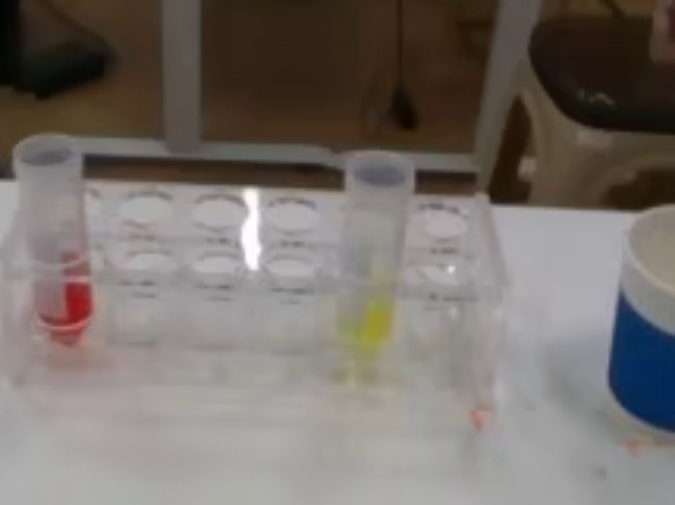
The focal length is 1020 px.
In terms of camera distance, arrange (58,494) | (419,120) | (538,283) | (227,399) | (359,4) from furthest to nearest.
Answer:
(359,4) → (419,120) → (538,283) → (227,399) → (58,494)

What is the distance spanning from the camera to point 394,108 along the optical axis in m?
2.17

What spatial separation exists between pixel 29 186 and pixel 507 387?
0.25 m

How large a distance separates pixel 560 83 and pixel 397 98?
33.26 inches

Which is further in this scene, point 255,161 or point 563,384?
point 255,161

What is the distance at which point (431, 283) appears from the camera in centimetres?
49.7

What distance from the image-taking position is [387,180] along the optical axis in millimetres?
451

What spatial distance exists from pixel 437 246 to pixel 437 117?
67.71 inches

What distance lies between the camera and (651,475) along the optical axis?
485mm

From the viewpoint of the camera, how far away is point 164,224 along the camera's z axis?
1.675 ft

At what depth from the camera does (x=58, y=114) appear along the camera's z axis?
210.6 centimetres

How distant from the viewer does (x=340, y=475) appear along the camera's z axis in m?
0.47

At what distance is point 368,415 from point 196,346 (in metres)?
0.09

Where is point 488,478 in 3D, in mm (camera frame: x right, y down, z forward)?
(67, 101, 476)

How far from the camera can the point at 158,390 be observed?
50.4cm

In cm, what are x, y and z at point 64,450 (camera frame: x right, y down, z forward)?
(-12.7, 9.1, 46.9)

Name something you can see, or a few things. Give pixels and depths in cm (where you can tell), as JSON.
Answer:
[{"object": "clear rack", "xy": [252, 287]}, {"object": "stool", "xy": [648, 79], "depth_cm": 135.0}]
